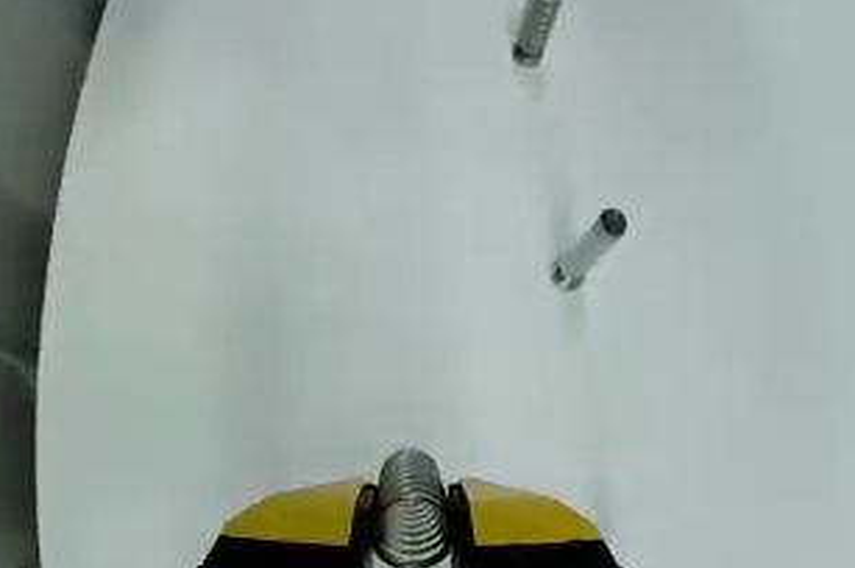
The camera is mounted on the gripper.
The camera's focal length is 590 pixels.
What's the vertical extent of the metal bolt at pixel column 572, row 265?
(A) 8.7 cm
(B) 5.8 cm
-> (B) 5.8 cm
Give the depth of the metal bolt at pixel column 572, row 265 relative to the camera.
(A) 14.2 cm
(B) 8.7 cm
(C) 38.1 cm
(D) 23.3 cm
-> (D) 23.3 cm
